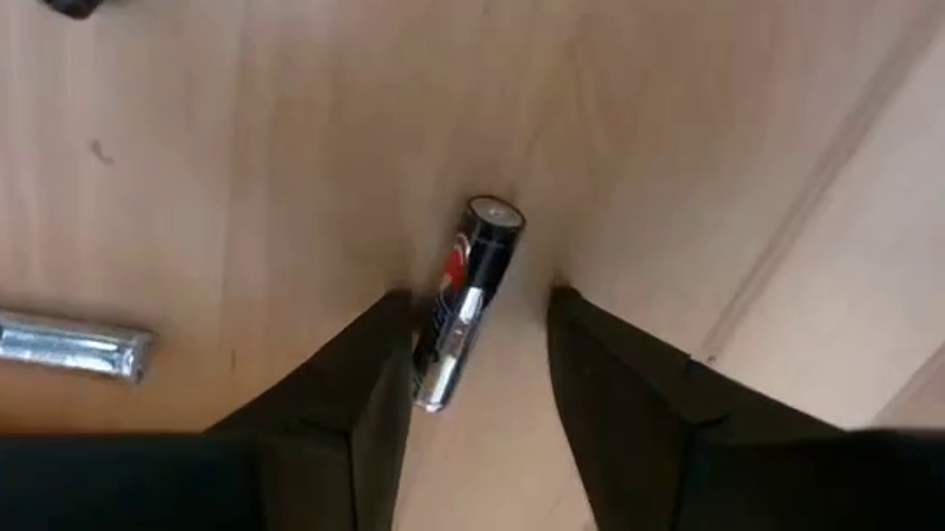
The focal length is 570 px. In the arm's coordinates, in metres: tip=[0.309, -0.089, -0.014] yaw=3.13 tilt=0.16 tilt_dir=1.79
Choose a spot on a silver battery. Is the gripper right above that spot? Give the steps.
Silver battery: pixel (483, 242)
Spot straight below the gripper: (483, 320)
Error right in the picture ≈ -0.001 m
Error up in the picture ≈ 0.024 m
Picture right, in the arm's axes = (cos(yaw), sin(yaw)) = (cos(3.13), sin(3.13)) = (-1.000, 0.012)
Picture up, in the arm's axes = (-sin(yaw), cos(yaw)) = (-0.012, -1.000)
Move = error right × picture right + error up × picture up = -0.001 × (-1.000, 0.012) + 0.024 × (-0.012, -1.000) = (0.001, -0.024) m
New position = tip + move = (0.309, -0.089) + (0.001, -0.024) = (0.310, -0.113) m
Distance to move = √(0.001² + (-0.024)²) = 0.024 m
Lined up (within 0.02 m)? 0.024 ≥ 0.02, so no
